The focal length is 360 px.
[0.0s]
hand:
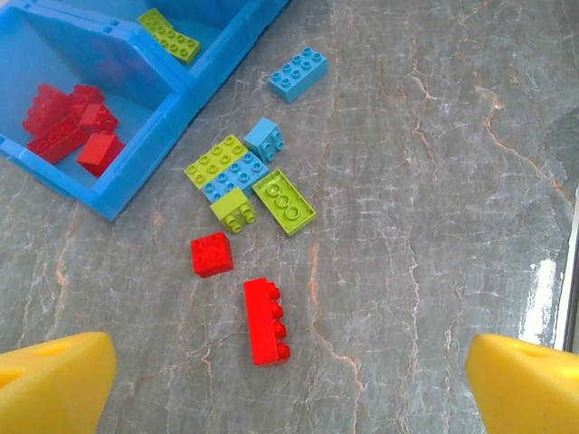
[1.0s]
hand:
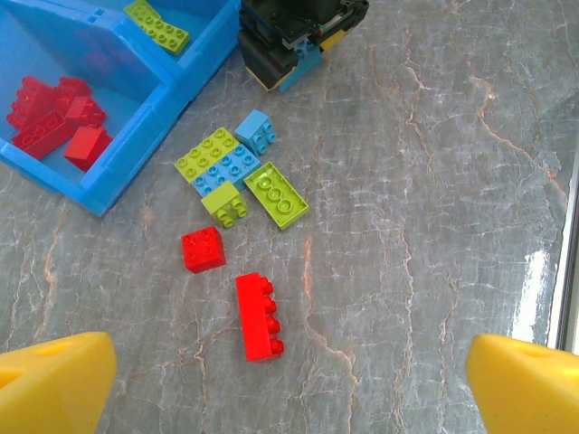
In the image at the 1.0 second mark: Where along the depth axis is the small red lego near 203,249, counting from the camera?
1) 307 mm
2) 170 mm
1)
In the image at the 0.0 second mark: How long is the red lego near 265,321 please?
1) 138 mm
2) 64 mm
2)
